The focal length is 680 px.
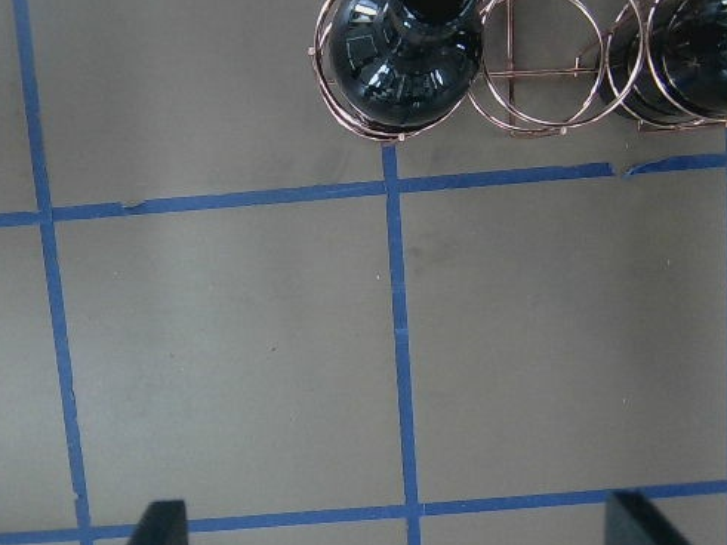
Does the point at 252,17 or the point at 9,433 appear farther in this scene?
the point at 9,433

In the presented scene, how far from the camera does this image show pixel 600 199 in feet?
1.575

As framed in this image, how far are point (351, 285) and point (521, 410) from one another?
0.154 m

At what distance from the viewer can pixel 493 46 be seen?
0.462 m

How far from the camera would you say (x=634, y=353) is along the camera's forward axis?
0.497m

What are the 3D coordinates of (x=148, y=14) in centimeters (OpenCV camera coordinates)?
(-14.6, -17.5, 45.6)

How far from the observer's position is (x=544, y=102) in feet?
1.543

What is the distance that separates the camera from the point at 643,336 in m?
0.495

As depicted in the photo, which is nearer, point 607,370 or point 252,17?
point 252,17

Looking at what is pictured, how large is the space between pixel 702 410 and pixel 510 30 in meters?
0.305

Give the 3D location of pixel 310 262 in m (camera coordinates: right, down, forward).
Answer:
(-0.038, -0.007, 0.483)

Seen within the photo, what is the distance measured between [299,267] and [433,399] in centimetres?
13.6

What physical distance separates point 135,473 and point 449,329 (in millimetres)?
253

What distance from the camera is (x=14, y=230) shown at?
476 millimetres

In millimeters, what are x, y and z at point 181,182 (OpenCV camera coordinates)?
(-127, -63, 473)

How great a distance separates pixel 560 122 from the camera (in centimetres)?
46.6

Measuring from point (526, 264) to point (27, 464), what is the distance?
392 mm

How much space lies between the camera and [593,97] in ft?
1.445

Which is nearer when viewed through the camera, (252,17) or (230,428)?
(252,17)

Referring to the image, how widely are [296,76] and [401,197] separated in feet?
0.362

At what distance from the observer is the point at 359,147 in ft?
1.548
